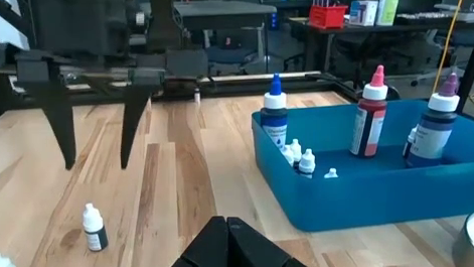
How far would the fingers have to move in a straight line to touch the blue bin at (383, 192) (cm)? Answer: 25.5 cm
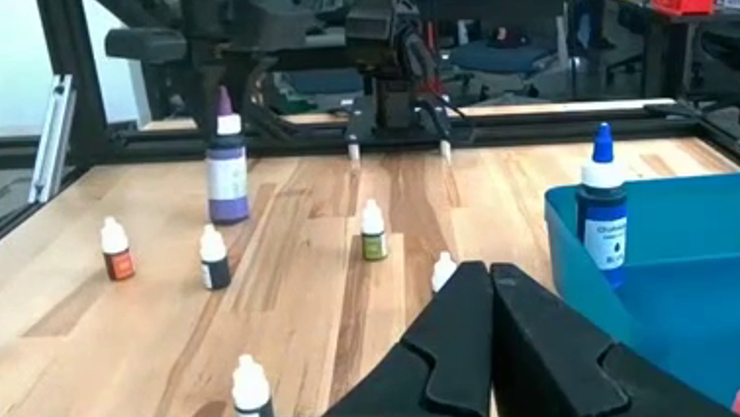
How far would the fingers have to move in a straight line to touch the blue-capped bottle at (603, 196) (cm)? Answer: 33.6 cm
